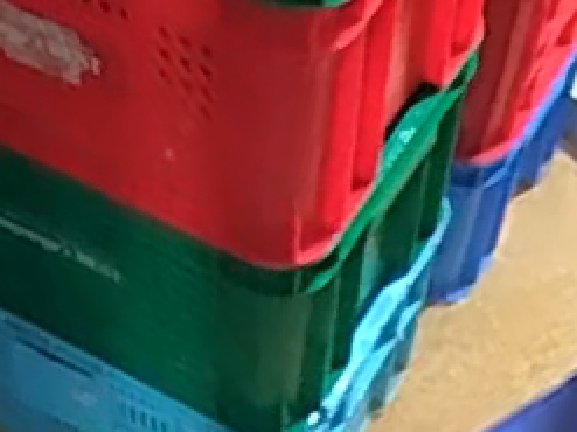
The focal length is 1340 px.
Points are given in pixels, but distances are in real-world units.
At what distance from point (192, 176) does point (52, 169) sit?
165mm

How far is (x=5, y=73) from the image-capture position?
3.369 ft

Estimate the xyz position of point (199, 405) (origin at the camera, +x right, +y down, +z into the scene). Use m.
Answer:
(-0.082, 0.175, 1.239)

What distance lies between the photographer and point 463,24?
44.32 inches

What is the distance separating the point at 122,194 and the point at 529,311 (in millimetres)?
692

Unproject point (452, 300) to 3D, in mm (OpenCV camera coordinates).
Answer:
(194, 100, 1596)

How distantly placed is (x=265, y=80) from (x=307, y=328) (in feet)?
0.769

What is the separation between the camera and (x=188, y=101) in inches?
36.39

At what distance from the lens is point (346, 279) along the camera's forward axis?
110.3cm

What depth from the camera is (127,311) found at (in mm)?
1186

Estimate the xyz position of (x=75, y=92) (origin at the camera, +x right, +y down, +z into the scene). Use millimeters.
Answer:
(-161, -94, 1010)

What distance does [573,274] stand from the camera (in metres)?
1.597

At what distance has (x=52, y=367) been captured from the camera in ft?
4.285

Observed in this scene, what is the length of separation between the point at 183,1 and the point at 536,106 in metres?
0.690

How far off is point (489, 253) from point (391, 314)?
31.9 centimetres

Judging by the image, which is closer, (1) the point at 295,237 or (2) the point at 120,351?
(1) the point at 295,237

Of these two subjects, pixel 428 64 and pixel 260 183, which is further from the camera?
pixel 428 64

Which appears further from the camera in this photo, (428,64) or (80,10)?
(428,64)

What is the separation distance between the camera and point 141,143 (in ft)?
3.199

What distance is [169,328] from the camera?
1168mm

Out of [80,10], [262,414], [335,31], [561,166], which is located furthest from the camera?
[561,166]

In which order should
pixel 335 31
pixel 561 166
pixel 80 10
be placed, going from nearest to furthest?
pixel 335 31 → pixel 80 10 → pixel 561 166

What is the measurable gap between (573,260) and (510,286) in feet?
0.282
